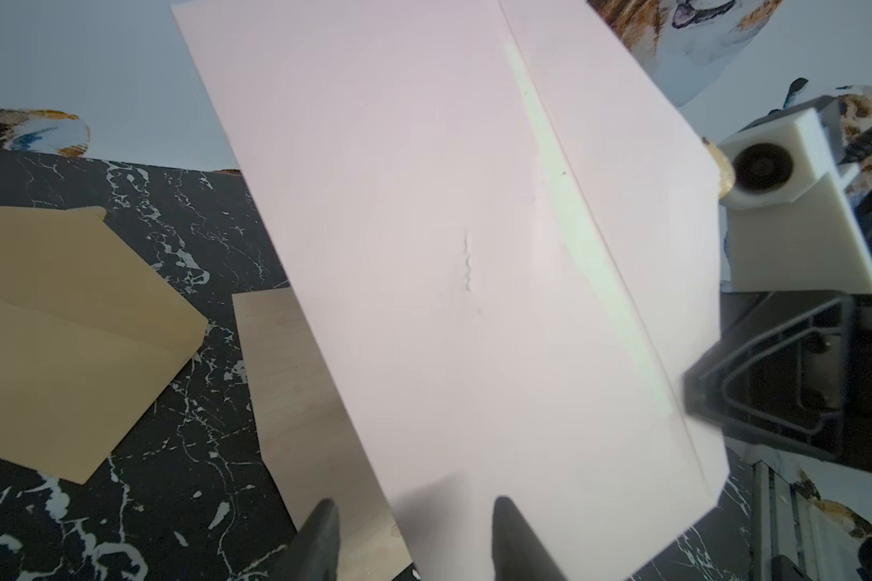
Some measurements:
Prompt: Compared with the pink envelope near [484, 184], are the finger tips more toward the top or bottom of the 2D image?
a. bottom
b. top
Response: a

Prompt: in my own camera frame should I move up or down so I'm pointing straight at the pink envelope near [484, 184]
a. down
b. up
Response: b

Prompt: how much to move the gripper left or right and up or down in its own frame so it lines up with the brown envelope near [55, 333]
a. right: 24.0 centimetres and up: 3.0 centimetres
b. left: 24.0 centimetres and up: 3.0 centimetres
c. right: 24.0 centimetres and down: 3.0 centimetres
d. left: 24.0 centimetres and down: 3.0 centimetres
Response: d

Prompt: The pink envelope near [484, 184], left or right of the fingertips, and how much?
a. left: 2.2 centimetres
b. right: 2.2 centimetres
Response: b

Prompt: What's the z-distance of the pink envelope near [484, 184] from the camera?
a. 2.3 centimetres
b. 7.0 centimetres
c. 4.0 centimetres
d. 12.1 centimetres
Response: d

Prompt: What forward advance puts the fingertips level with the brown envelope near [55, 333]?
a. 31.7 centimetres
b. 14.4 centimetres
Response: b

